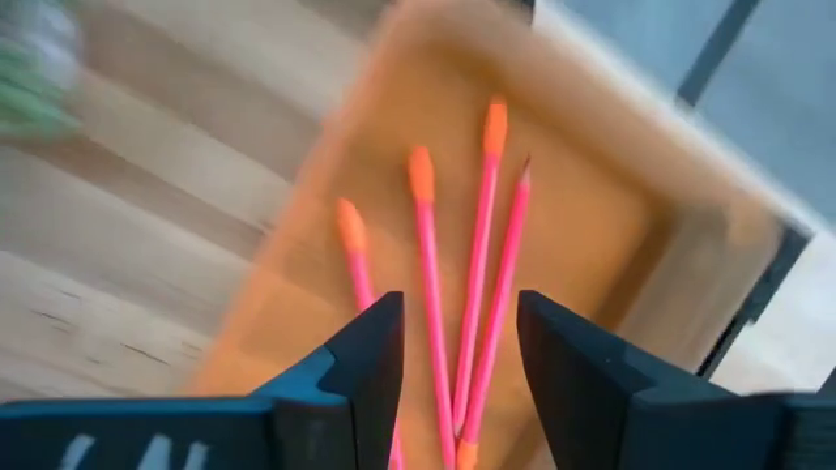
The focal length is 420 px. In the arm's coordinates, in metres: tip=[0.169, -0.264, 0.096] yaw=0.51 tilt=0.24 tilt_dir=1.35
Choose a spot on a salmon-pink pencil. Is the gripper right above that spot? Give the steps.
Salmon-pink pencil: at (422, 183)
Where the gripper would land: (411, 233)
Gap right in the picture ≈ 0.005 m
Gap up in the picture ≈ 0.026 m
Picture right, in the arm's axes = (cos(yaw), sin(yaw)) = (cos(0.51), sin(0.51)) = (0.873, 0.488)
Picture up, in the arm's axes = (-sin(yaw), cos(yaw)) = (-0.488, 0.873)
Move = gap right * picture right + gap up * picture up = 0.005 * (0.873, 0.488) + 0.026 * (-0.488, 0.873) = (-0.008, 0.025) m
Target = tip + move = (0.169, -0.264) + (-0.008, 0.025) = (0.161, -0.239) m
Distance to move = sqrt((-0.008)^2 + 0.025^2) = 0.026 m
Lined up (within 0.02 m)? 0.026 >= 0.02, so no
